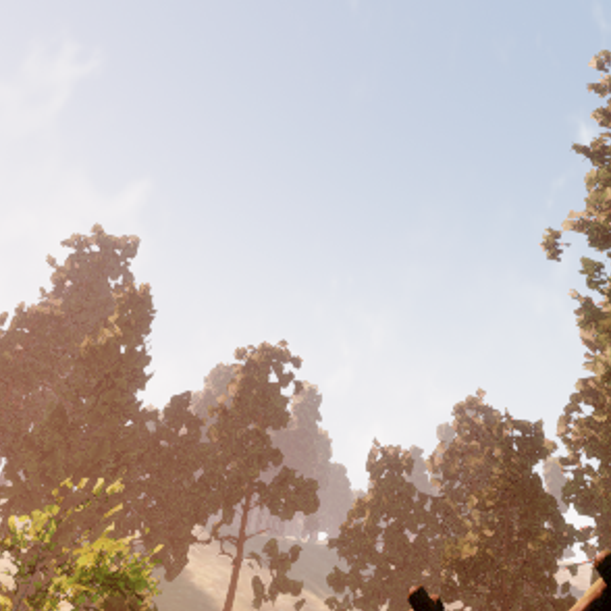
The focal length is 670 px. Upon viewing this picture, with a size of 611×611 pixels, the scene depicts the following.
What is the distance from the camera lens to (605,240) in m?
43.8

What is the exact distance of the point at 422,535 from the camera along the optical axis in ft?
178

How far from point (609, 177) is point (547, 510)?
22119 millimetres

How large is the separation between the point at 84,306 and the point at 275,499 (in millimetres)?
28105

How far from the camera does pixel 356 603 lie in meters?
53.6

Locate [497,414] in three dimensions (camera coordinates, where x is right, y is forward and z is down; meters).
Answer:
(16.97, 58.95, 8.90)

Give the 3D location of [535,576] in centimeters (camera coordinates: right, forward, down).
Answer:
(1397, 4210, 1560)

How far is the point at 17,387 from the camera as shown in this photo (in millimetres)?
61752

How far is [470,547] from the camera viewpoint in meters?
40.6

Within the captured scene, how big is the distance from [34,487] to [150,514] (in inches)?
369

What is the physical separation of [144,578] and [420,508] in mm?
36109

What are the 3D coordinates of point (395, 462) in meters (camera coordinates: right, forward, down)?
(7.78, 57.23, 12.16)

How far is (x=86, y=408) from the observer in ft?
196

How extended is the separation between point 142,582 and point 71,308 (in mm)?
46246

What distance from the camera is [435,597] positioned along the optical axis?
534 centimetres

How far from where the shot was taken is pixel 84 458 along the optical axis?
53368 millimetres

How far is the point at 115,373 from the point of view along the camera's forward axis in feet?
186
